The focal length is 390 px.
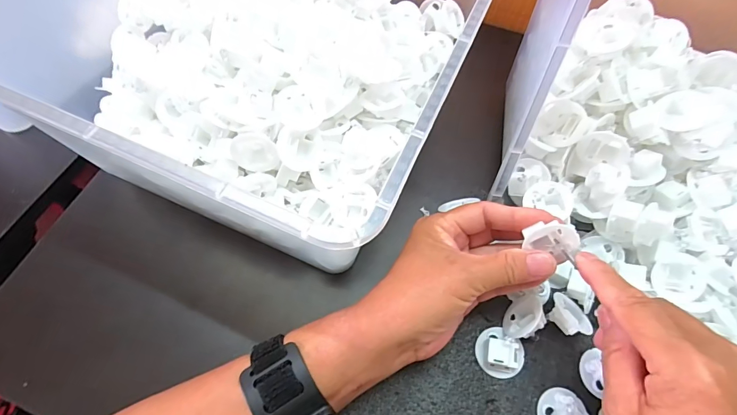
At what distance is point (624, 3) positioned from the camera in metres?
0.31

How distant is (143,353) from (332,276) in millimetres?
146

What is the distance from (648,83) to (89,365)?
1.438 feet

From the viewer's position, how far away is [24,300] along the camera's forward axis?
0.29 metres

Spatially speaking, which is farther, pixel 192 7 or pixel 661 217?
pixel 192 7

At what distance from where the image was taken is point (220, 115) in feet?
0.90

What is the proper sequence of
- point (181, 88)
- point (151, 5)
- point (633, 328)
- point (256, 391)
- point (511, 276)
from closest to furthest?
point (633, 328) → point (256, 391) → point (511, 276) → point (181, 88) → point (151, 5)

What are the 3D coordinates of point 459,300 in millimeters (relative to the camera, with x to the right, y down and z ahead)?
(53, 55, 229)

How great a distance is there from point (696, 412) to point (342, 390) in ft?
0.55

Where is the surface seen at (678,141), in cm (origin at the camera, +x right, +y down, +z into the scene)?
(21.6, -4.6, 27.3)

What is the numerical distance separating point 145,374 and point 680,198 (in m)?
0.40

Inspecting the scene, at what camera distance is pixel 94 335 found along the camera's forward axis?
0.927 feet

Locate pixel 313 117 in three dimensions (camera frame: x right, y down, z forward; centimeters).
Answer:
(-3.8, -6.3, 27.2)

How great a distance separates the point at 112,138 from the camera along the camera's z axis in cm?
19.0

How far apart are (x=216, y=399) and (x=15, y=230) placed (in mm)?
252

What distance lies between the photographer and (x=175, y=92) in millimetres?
297

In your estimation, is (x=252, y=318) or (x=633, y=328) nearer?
(x=633, y=328)

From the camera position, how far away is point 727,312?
0.858 ft

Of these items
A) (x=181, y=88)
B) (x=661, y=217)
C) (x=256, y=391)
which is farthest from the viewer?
(x=181, y=88)

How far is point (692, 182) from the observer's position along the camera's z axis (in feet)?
0.91

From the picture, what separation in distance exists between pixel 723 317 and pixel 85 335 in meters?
0.44

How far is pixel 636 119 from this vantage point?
275mm

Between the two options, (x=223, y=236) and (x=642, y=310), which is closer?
(x=642, y=310)
